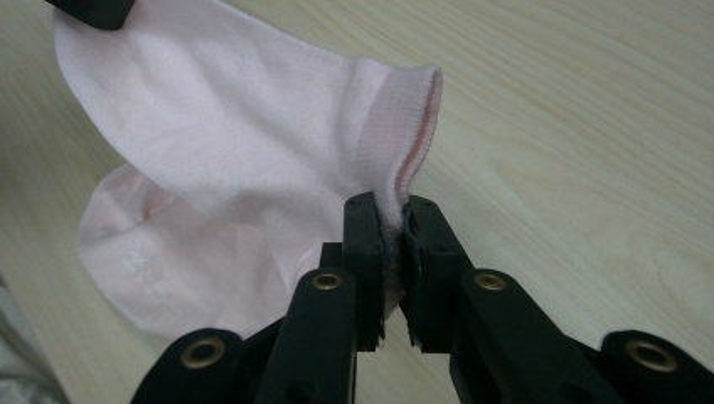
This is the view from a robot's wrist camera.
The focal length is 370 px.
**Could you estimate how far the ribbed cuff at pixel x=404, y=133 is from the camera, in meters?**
0.099 meters.

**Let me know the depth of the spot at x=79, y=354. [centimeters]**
18.8 centimeters.

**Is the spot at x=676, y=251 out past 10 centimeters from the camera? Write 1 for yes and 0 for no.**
1

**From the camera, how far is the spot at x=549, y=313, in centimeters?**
17.9 centimeters.

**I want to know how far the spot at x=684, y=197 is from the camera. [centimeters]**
19.4 centimeters.

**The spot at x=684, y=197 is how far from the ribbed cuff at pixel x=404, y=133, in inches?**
7.4 inches.

